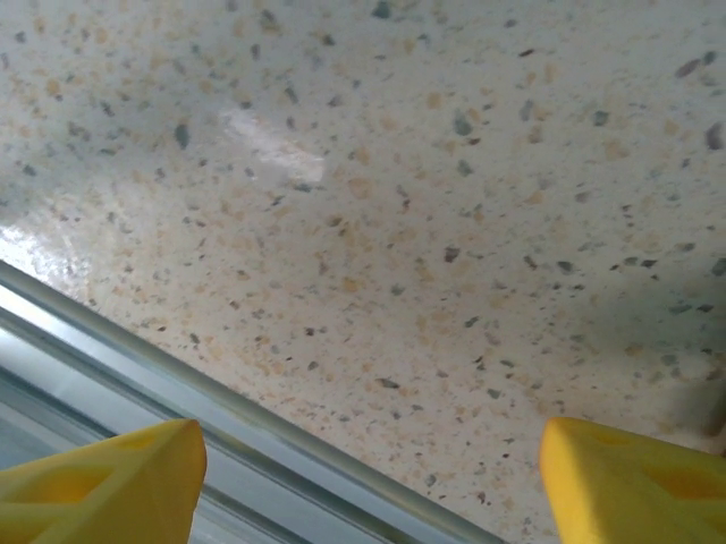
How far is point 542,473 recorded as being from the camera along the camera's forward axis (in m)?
0.093

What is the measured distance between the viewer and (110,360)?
0.131 meters

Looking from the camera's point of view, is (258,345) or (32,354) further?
(32,354)

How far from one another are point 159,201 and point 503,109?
3.02 inches

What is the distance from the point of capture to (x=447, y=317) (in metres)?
0.093

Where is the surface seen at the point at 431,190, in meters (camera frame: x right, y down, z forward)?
(0.012, -0.016, 0.083)

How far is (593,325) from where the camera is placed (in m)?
0.085

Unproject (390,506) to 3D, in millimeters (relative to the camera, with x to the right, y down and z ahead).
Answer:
(7, 65, 126)

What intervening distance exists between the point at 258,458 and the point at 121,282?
6.4 centimetres

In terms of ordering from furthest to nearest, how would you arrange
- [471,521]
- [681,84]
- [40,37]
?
[471,521] → [40,37] → [681,84]

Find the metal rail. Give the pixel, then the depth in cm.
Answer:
(170,374), 12.6 cm

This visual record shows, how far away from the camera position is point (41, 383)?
5.71 inches

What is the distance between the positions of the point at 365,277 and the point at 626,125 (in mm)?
54

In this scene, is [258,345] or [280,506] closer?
[258,345]

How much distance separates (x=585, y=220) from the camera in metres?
0.077

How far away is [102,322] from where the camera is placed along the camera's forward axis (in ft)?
0.416

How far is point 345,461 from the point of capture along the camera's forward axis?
12.5cm

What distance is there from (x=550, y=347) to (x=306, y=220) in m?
0.056
